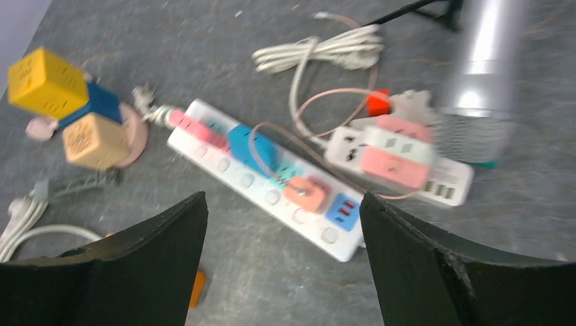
Which direction, right or left, would a robot push the beige cube at [94, 139] to get it to the white power strip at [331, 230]?
Right

Which horizontal side of the robot's hand does the yellow cube at [47, 84] occupy in the photo?
Left

To drag the white power strip across to the beige cube at [94, 139], does it go up or down in the image?
Up

